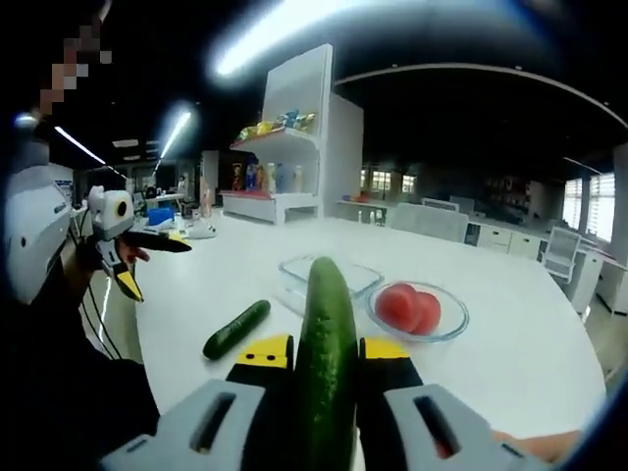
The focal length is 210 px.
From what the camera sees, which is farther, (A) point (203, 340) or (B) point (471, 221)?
(B) point (471, 221)

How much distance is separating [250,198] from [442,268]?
108.8 centimetres

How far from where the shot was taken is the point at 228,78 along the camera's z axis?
2599mm

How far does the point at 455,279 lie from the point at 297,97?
150.4cm

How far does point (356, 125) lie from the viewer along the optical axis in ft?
11.331

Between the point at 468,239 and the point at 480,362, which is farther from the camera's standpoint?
the point at 468,239

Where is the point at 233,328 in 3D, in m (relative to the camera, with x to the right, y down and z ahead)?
(-0.135, 0.136, 0.260)

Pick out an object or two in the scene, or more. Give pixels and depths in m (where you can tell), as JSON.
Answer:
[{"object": "tabletop", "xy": [530, 333]}, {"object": "cucumber", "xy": [326, 373], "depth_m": 0.074}]

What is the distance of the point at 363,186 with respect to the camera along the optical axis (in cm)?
409.9

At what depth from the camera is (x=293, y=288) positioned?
1.372 ft

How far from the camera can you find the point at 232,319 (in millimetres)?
319

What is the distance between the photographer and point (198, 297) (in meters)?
0.366

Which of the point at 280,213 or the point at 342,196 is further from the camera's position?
the point at 342,196

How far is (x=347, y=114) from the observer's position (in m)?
3.212

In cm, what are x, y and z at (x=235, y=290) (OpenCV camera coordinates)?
(-19.6, 12.2, 41.5)

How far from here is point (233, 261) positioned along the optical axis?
57.8 cm

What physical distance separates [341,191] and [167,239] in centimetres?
326.7

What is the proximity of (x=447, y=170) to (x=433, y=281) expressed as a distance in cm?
353.2
